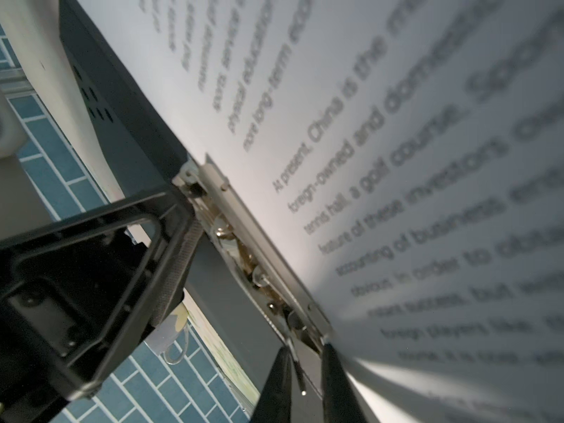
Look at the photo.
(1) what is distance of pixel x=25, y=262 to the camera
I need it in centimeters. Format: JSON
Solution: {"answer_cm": 10.3}
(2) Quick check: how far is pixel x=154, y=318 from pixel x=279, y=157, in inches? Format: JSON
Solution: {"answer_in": 4.7}
